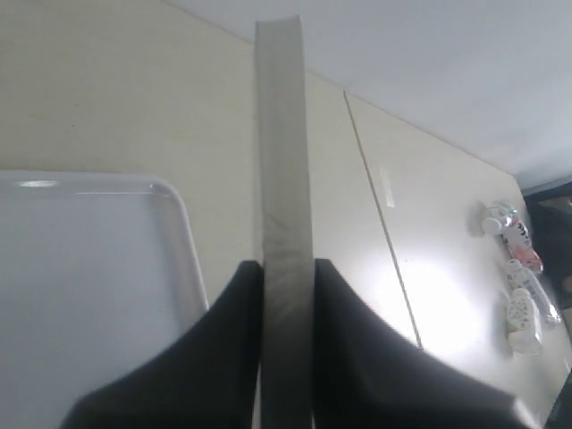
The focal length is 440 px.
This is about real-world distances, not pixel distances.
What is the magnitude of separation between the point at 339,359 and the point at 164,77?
401mm

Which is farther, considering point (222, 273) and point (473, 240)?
point (473, 240)

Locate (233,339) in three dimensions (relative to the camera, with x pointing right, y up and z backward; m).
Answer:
(-0.009, -0.025, -0.076)

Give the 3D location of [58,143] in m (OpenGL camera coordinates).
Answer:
(-0.163, 0.037, -0.320)

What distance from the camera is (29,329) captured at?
26.4 cm

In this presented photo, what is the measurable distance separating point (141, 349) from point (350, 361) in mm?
281

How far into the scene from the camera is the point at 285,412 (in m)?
0.097

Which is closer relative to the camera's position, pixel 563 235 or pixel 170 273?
pixel 170 273

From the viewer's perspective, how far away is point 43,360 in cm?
26.4

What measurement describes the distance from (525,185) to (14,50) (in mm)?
2070

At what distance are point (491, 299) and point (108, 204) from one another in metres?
0.886

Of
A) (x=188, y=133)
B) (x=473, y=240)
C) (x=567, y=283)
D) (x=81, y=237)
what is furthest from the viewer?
(x=567, y=283)

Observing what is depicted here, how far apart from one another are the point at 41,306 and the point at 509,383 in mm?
897

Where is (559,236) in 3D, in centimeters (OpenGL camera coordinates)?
(98.3, -14.9, -158.5)

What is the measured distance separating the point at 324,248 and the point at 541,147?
3.902 ft

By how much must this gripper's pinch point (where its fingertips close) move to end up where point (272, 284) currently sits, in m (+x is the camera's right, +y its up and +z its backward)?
(-0.004, 0.012, 0.022)

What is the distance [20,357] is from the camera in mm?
255

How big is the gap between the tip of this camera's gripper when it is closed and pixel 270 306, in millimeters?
24

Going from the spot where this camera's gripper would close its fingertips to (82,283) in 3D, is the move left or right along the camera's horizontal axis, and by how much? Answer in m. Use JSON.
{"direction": "left", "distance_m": 0.137}

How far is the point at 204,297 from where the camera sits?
1.192 feet

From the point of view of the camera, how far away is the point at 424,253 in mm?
772

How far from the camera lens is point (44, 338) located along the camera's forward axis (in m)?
0.269

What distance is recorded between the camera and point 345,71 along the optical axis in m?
0.693

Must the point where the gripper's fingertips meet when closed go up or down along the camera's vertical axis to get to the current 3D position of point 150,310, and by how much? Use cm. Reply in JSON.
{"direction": "down", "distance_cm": 5.4}

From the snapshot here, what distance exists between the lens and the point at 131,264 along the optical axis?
1.084 feet

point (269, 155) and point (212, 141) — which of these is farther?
point (212, 141)

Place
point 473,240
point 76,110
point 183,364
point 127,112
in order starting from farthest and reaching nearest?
point 473,240, point 127,112, point 76,110, point 183,364
